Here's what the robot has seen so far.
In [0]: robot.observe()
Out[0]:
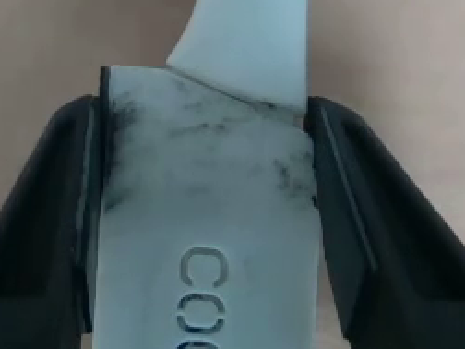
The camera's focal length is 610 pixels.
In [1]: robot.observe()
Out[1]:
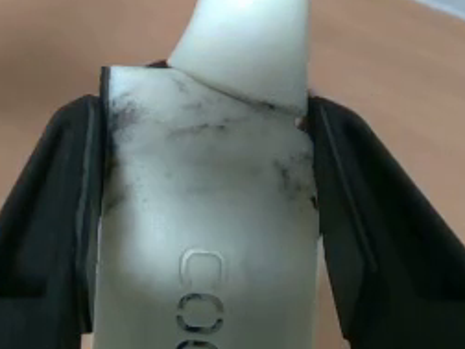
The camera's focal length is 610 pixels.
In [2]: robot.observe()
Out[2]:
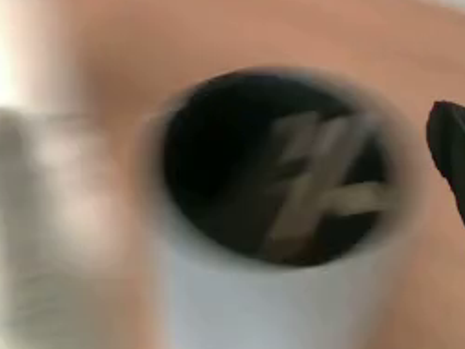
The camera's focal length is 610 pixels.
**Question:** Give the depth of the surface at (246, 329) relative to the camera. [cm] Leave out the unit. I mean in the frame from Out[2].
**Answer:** 34.0

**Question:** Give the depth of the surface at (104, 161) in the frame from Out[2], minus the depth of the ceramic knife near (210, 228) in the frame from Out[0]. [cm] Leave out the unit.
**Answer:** 48.8

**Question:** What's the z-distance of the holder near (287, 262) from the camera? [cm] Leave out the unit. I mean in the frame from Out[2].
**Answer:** 30.6

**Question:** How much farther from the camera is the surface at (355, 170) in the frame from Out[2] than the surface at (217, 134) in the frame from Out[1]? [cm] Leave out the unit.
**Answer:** 22.1

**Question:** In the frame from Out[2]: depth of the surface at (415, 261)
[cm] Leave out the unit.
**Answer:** 53.8

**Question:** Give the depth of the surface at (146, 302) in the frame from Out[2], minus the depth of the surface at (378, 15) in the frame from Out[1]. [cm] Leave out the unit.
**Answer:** -21.4

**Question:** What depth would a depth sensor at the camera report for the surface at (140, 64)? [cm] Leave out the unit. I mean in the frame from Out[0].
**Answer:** 16.4

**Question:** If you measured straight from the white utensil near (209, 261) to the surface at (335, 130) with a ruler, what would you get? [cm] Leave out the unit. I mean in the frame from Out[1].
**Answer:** 3.5

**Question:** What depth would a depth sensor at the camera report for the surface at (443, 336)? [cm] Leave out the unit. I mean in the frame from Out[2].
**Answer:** 49.6

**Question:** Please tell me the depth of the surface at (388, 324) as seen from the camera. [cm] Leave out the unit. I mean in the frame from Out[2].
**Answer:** 50.2

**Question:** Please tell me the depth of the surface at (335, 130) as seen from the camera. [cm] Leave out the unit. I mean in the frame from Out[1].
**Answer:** 12.0

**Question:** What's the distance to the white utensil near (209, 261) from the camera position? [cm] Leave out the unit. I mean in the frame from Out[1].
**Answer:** 12.0

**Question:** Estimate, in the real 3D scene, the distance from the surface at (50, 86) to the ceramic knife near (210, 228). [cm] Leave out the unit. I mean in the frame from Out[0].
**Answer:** 7.0

